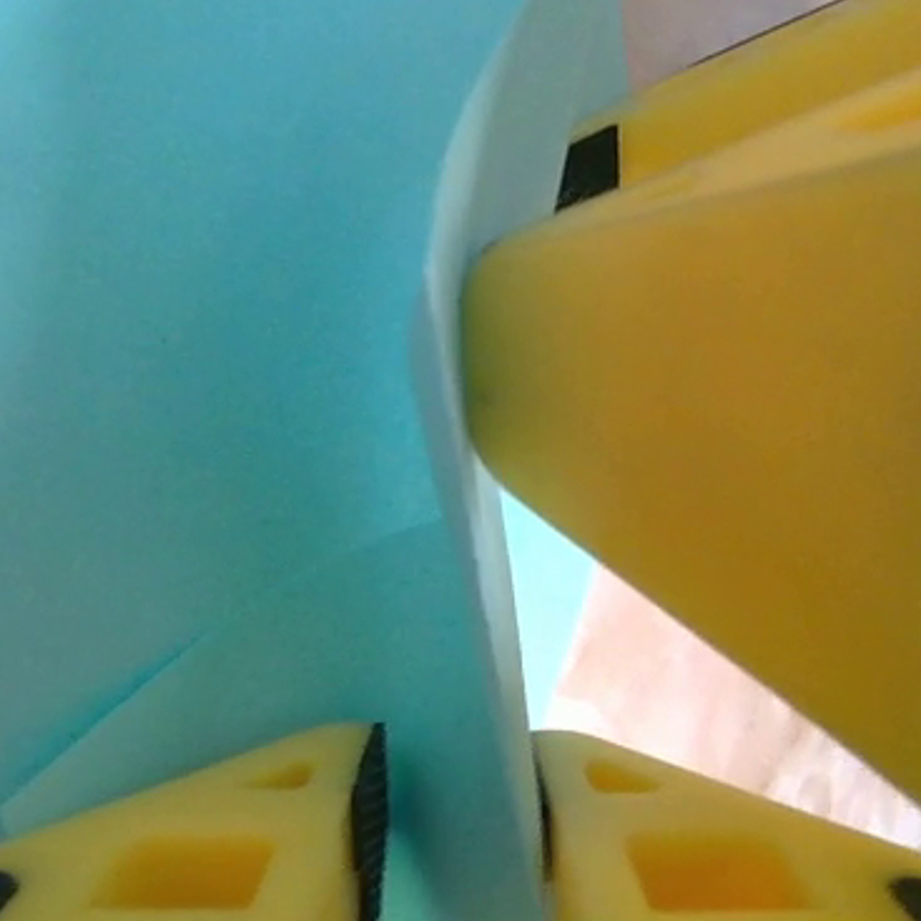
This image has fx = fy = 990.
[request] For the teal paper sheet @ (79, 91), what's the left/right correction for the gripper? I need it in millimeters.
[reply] Close to 28 millimeters left.
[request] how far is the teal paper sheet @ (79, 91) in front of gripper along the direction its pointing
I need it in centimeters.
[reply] 0.7 centimeters ahead.
